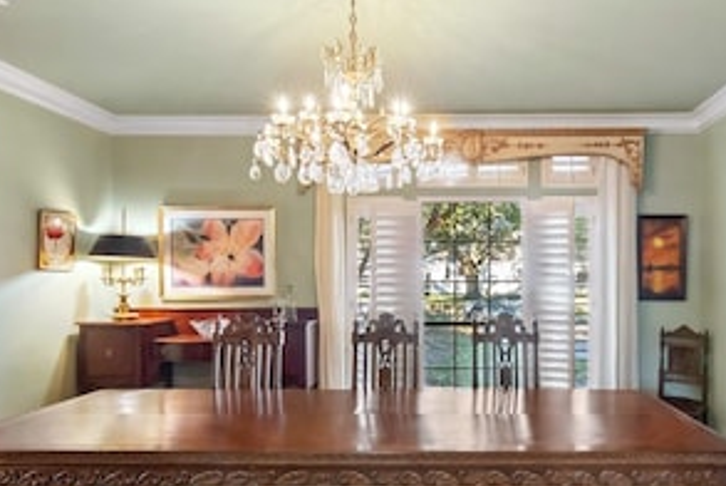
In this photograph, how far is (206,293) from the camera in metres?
5.33

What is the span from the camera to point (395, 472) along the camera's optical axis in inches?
80.2

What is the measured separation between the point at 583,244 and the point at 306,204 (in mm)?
2210

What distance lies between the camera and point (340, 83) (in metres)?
2.95

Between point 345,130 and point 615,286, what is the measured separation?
2699mm

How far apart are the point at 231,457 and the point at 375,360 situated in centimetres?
155

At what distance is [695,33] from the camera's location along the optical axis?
10.7 ft

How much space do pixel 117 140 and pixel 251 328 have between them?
8.64 feet

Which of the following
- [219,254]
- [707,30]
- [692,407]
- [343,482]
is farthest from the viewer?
[219,254]

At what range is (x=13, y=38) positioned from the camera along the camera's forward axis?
385 cm

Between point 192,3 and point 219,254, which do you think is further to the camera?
point 219,254

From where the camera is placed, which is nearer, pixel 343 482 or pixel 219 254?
pixel 343 482

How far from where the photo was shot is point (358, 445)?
2135 millimetres

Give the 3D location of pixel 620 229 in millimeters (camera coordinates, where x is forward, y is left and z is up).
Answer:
(4673, -1950, 97)

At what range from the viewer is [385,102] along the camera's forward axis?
180 inches

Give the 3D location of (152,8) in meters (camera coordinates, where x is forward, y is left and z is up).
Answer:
(3.33, 0.95, 1.08)

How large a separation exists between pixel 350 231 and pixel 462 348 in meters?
1.27

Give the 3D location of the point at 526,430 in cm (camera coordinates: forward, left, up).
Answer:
(225, -60, -68)

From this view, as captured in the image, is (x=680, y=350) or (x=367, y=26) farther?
(x=680, y=350)

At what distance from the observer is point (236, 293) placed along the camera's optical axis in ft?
17.4

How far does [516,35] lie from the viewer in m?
3.39

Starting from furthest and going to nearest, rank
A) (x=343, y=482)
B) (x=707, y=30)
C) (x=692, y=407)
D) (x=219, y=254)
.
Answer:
(x=219, y=254), (x=692, y=407), (x=707, y=30), (x=343, y=482)

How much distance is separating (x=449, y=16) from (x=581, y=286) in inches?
99.6
